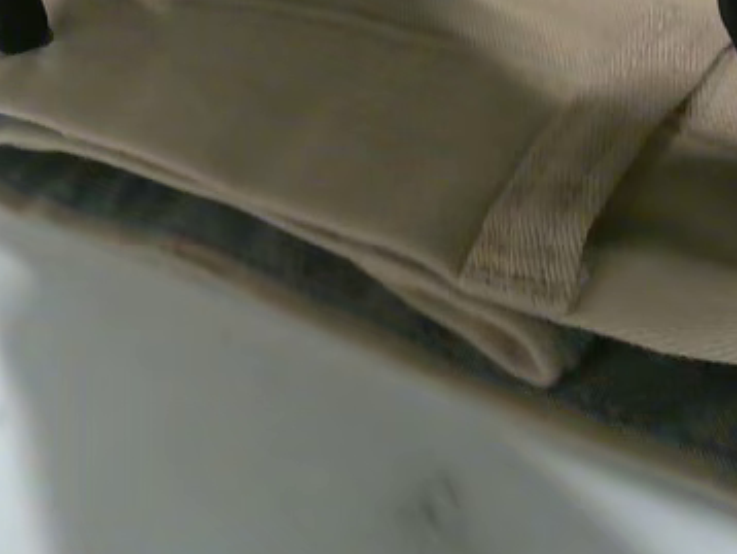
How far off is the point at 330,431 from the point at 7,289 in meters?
0.14

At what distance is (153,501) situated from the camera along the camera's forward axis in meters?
0.24

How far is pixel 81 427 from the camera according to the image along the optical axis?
255 millimetres

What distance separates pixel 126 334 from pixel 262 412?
0.198 feet

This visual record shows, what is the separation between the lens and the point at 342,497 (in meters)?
0.23

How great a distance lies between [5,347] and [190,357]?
0.224 ft

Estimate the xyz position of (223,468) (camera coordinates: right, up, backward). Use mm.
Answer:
(-43, -57, -242)

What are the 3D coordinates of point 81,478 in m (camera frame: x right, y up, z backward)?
(-0.087, -0.061, -0.243)

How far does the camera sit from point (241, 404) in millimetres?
256

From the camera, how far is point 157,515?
0.23 m

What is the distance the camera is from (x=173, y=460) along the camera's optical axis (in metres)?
0.24

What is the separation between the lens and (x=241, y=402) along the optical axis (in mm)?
256

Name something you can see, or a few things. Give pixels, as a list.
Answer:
- shorts [338,112]

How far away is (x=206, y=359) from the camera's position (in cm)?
26.8
